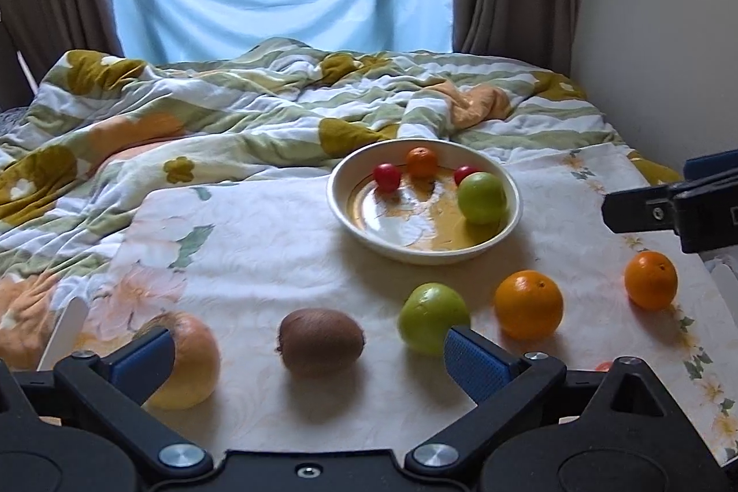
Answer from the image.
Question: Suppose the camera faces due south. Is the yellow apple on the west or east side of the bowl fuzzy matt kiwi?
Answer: east

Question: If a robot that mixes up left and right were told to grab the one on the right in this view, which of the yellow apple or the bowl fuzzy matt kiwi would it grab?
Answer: the yellow apple

